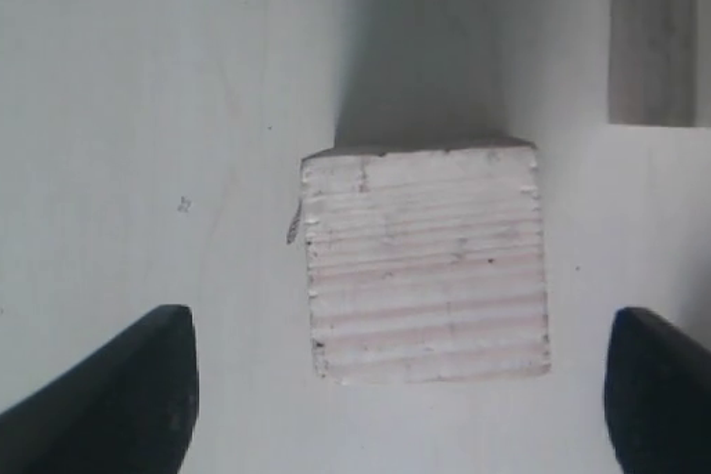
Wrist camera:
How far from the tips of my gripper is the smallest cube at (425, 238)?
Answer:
Right now, the smallest cube at (425, 238) is 2.7 centimetres from the gripper tips.
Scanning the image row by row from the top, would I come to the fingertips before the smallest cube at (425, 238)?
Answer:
No.
